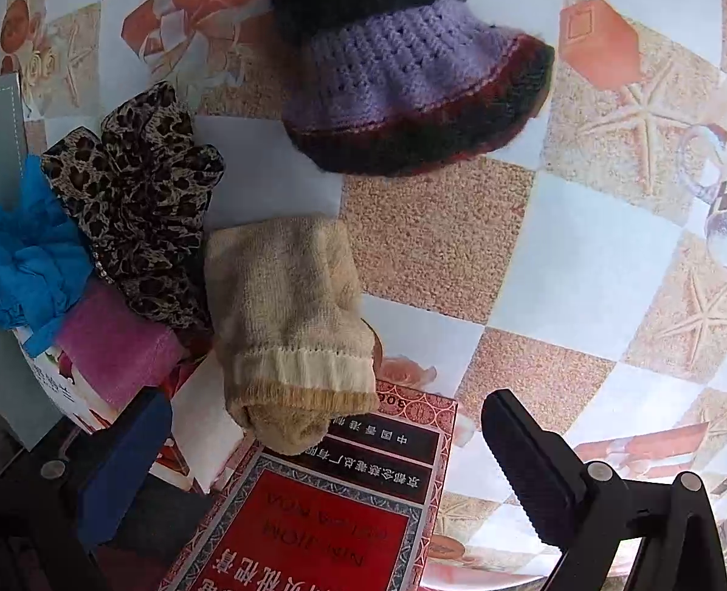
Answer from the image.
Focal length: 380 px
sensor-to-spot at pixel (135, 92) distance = 129 mm
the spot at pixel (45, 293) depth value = 114 mm
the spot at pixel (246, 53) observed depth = 112 mm
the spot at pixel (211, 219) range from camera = 155 mm
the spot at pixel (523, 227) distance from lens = 122 mm
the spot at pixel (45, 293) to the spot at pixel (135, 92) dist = 99 mm
